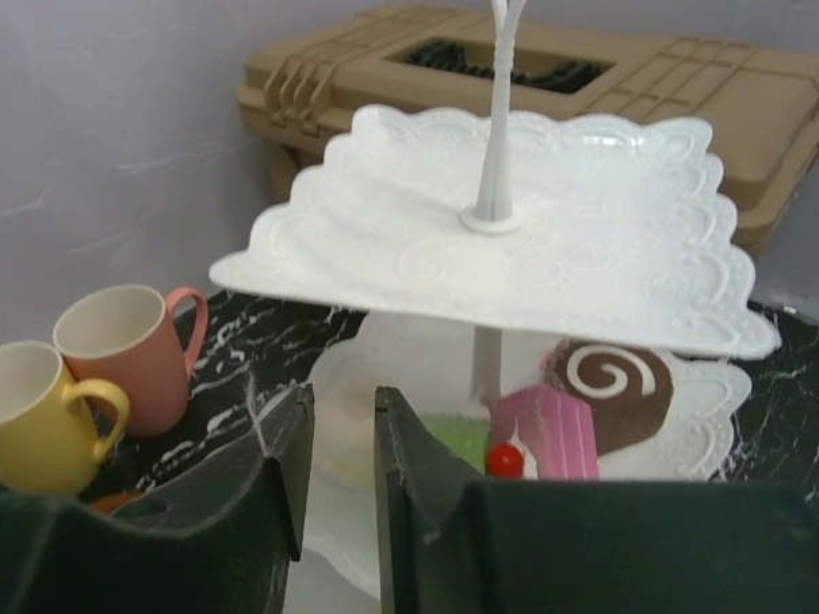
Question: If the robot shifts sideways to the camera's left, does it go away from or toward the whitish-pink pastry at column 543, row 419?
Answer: Away from

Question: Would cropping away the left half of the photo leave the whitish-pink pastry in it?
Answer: Yes

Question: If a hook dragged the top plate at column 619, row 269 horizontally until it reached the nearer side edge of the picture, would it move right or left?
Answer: Right

